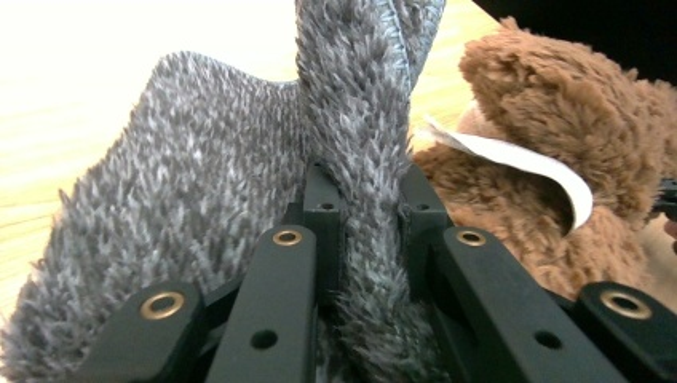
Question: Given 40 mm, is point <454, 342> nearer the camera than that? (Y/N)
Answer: N

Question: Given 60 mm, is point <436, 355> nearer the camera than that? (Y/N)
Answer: N

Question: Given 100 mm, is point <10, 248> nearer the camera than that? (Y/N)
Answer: N

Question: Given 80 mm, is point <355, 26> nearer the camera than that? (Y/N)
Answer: N

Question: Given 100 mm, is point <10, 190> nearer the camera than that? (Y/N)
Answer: N

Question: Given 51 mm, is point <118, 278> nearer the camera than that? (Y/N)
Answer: N

